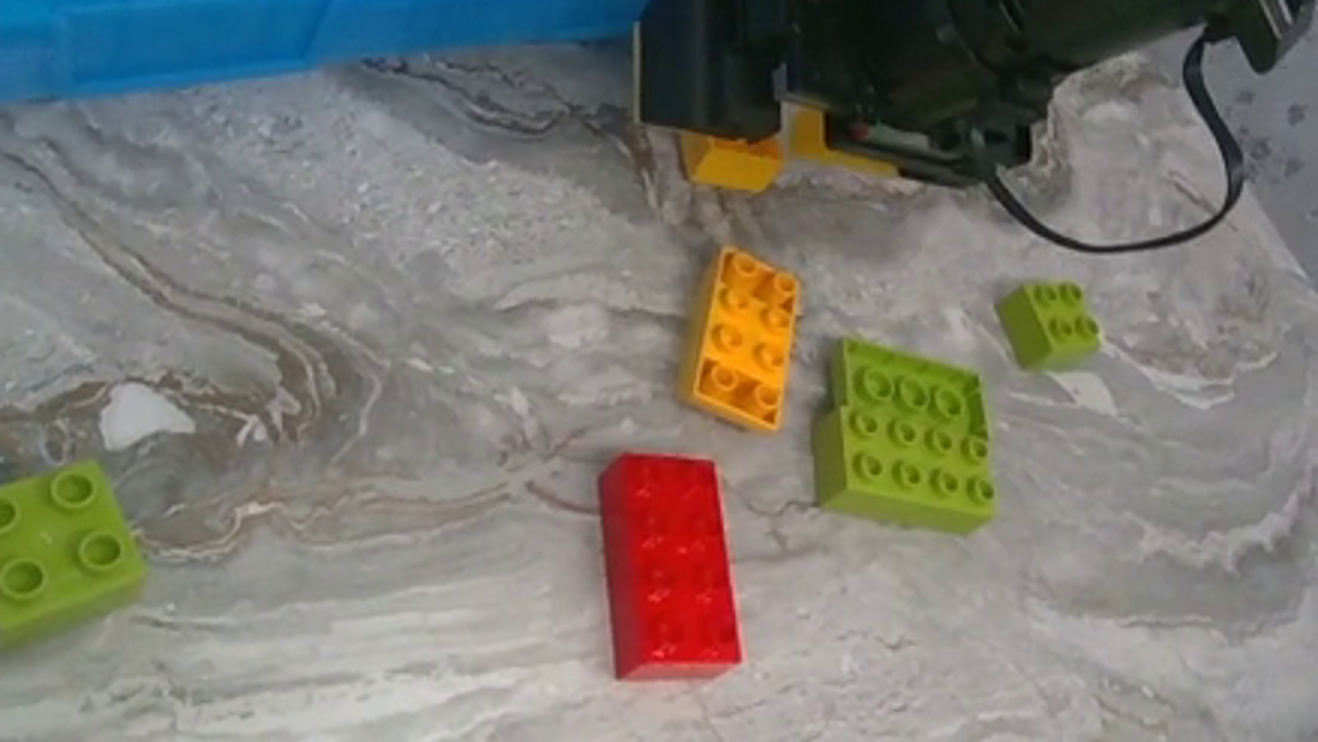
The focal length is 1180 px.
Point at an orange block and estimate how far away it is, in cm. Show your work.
Location: (746, 337)
Endpoints: (689, 330), (793, 347)
Size in pixels = √((793 − 689)² + (347 − 330)²) = 105 px
Real size ≈ 3.6 cm
Distance = focal length × real size ÷ size in pixels = 1180 × 3.6 ÷ 105 = 40.5 cm
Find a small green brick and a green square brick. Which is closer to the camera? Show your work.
Small green brick: at (1049, 322), depth ≈ 48.3 cm
Green square brick: at (46, 554), depth ≈ 26.0 cm
Comparison: 26.0 < 48.3
Answer: green square brick
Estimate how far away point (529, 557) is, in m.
0.341
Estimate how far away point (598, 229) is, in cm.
41.0
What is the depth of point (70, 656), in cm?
27.0
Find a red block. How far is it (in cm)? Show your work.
Location: (671, 563)
Endpoints: (659, 454), (678, 670)
Size in pixels = √((678 − 659)² + (670 − 454)²) = 217 px
Real size ≈ 6.4 cm
Distance = focal length × real size ÷ size in pixels = 1180 × 6.4 ÷ 217 = 34.8 cm
